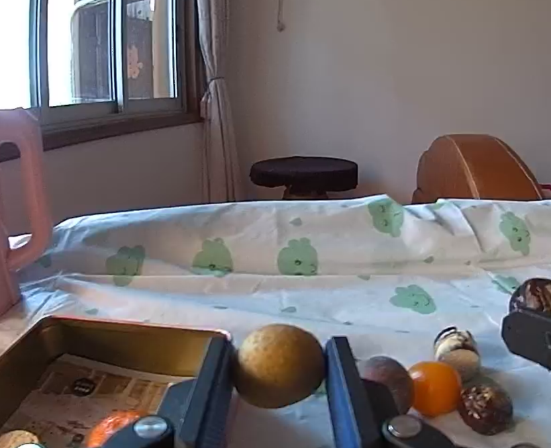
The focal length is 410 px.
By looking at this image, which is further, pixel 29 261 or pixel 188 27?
pixel 188 27

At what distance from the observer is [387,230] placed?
0.468 m

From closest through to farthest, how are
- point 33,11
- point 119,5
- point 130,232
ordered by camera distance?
point 130,232 < point 33,11 < point 119,5

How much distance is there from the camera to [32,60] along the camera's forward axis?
4.042 ft

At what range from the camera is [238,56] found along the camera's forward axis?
100.92 inches

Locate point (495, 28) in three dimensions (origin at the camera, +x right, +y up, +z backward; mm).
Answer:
(1374, 1248, -2104)

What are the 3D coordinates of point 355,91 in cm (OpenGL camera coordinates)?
(50.0, 84.1, -246.3)

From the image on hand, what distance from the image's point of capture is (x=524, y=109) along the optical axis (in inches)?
86.49

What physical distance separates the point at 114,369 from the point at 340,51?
98.76 inches

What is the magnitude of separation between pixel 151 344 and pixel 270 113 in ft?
8.175

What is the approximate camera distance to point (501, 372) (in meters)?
0.260

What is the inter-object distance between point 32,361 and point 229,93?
2.579 meters

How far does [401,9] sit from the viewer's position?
2.239 m

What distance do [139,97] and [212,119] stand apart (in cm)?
50.0

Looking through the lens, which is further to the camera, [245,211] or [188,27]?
[188,27]

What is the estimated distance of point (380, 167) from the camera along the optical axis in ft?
8.389

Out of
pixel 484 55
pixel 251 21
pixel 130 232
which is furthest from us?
pixel 251 21

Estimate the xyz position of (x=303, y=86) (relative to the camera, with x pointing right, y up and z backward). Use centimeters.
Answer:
(17.9, 87.9, -253.1)

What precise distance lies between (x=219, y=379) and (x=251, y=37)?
2.732m

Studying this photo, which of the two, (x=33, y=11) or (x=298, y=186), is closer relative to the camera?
(x=33, y=11)

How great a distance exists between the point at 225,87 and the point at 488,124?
165.2 centimetres

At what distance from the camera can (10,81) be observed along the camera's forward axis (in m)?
1.172

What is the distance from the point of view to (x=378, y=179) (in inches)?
101.50
